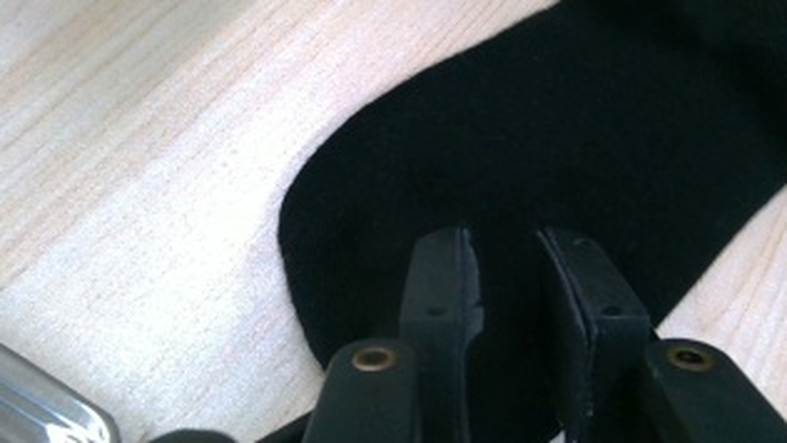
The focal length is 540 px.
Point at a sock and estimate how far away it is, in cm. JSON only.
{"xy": [616, 125], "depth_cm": 13.4}
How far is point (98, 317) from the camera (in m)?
0.093
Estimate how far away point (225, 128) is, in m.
0.111
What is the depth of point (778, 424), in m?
0.056
